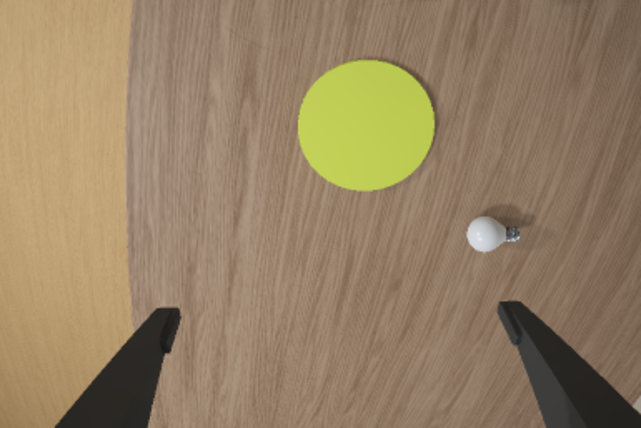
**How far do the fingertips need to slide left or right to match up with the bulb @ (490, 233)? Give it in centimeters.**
My estimate is 12.1 cm right.

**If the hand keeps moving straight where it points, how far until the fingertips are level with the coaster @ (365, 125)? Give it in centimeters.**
18.7 cm ahead.

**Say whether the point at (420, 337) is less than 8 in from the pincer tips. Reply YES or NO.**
NO

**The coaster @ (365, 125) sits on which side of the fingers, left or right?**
Right, as far as I can tell.

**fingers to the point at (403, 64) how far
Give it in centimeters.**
20.3 cm from the fingertips.

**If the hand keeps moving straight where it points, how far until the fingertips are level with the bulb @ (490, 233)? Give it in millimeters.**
Around 165 mm to go.

